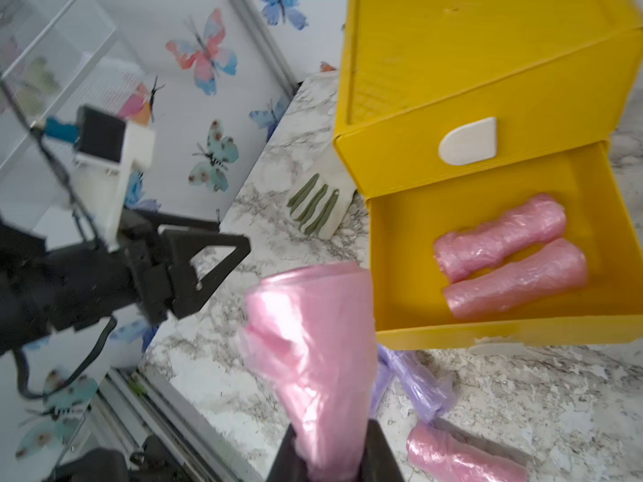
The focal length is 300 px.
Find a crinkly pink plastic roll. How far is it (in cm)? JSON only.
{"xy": [553, 271], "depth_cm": 23.1}
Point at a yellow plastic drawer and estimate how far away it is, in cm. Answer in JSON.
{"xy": [406, 233], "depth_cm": 32.2}
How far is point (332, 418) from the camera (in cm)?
7.3
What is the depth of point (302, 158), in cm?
60.6
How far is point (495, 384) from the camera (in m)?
0.310
